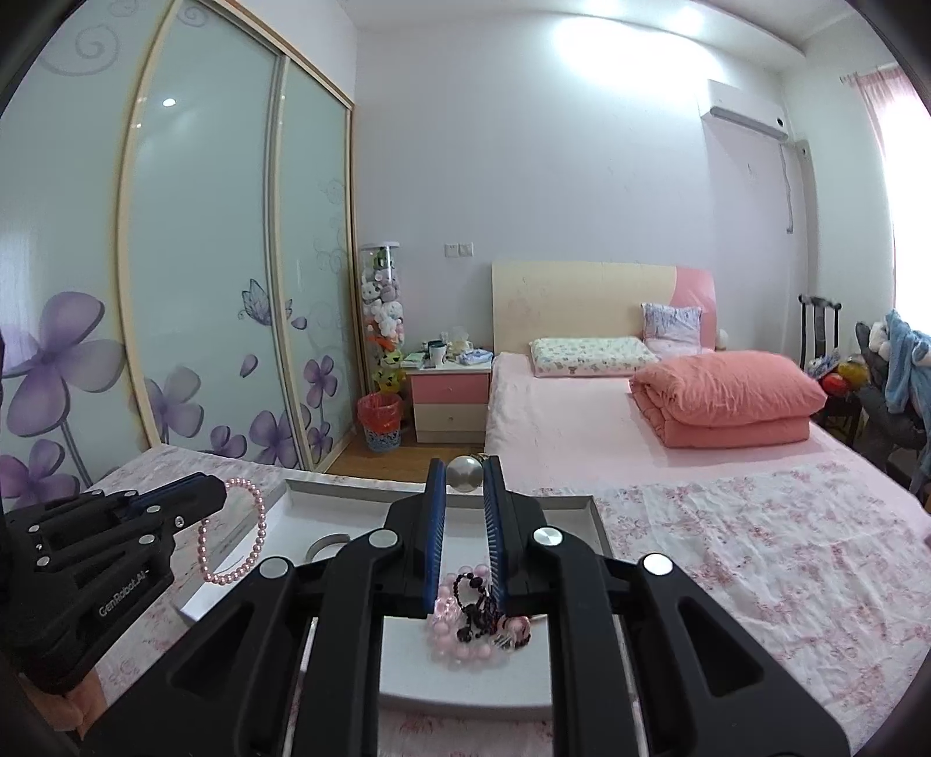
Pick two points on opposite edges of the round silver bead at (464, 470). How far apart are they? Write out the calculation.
True span: about 1.3 cm
Edge pixels: (464, 455), (464, 492)
Apparent span = 492 - 455 = 37 px
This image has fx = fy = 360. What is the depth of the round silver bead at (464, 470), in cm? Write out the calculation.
Distance from the camera = focal length * true span / apparent span = 360 * 1.3 / 37 = 12.6 cm
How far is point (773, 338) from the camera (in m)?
1.97
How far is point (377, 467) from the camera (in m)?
1.85
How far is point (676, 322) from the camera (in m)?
1.85
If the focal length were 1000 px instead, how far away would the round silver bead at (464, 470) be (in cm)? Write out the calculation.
Distance from the camera = focal length * true span / apparent span = 1000 * 1.3 / 37 = 35.1 cm
